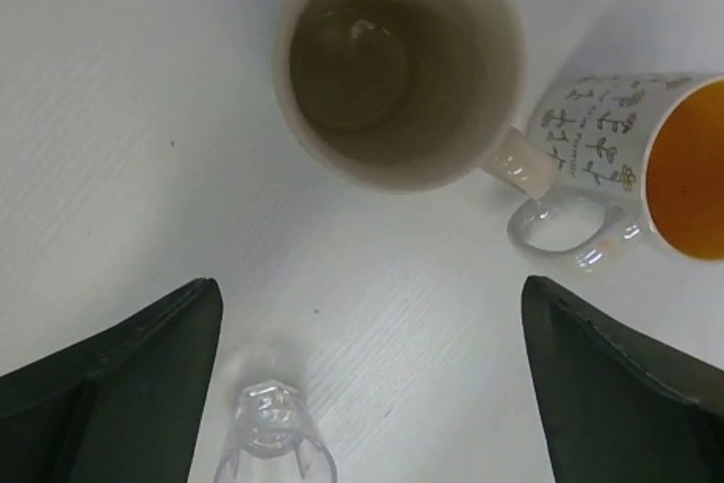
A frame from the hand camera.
Splitting the photo down the middle, which half would be safe to throw away if the mug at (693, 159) is needed, left or right?
=> left
If I add a logo on one half, which half makes it overlap the mug, left or right?
=> right
If the screen darkens row by row starting at the bottom, which of the cup or the mug goes dark first?
=> the mug
Suppose you tipped the photo onto its side so its top edge faced right. Which of the mug or the cup would sit nearer the right edge?
=> the cup
